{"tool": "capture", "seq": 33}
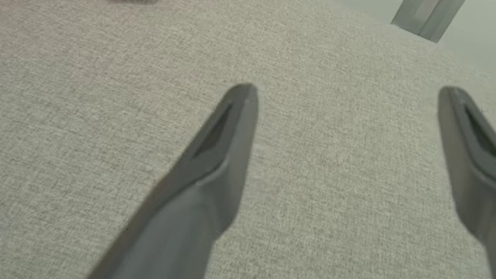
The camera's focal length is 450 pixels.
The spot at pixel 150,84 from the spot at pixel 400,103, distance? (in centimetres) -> 18
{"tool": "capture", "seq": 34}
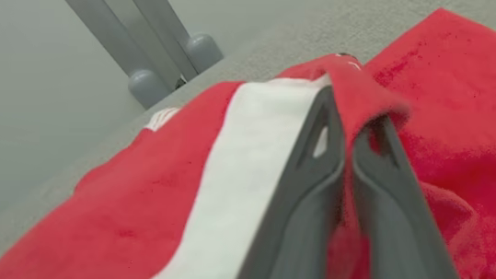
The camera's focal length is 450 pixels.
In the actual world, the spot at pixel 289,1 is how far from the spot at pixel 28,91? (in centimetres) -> 36
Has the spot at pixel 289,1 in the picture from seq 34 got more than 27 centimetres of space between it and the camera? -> yep
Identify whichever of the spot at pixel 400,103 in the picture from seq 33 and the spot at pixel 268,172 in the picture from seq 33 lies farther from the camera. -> spot at pixel 400,103 in the picture from seq 33
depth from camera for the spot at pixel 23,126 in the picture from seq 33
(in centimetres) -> 24
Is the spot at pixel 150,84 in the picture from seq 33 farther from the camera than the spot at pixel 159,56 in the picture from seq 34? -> nope
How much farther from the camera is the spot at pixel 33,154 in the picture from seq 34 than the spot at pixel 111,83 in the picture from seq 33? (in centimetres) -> 35
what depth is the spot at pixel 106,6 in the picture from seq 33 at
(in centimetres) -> 32
